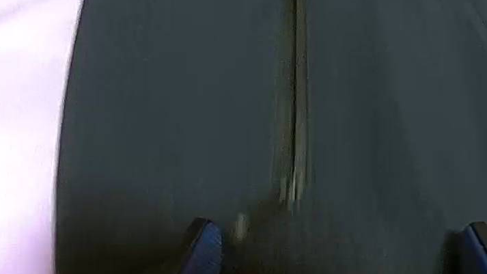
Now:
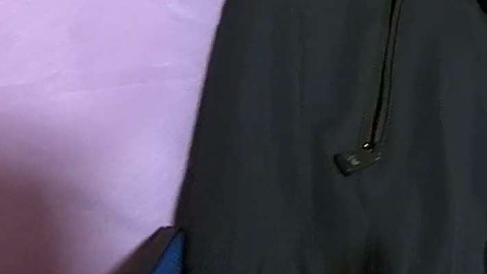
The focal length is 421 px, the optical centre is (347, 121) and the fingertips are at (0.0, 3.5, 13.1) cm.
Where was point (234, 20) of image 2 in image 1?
[77, 123]
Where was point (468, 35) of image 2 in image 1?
out of view
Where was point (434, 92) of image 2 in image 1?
[380, 48]
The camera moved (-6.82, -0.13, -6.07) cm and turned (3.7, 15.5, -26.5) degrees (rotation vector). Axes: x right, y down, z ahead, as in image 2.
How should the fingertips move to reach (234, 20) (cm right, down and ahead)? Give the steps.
In image 1: (77, 123)
Lens distortion: too large to triangulate
Estimated depth ≈ 14.4 cm
Right of the camera ≈ -4.0 cm
Down from the camera ≈ -3.6 cm
From the fingertips = (right, down, depth) - fingertips = (-4.0, -3.6, 14.4) - (0.0, 3.5, 13.1) = (-4.0, -7.1, 1.3) cm
Would the fingertips close on that exact spot? no
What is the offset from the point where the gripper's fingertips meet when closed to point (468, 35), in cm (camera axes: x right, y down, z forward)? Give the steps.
In image 1: out of view, so can't triangulate
Estimated depth ≈ 30.9 cm
Right of the camera ≈ 9.3 cm
Down from the camera ≈ -6.5 cm
From the fingertips = (right, down, depth) - fingertips = (9.3, -6.5, 30.9) - (0.0, 3.5, 13.1) = (9.3, -10.0, 17.8) cm
Would the fingertips close on that exact spot? no
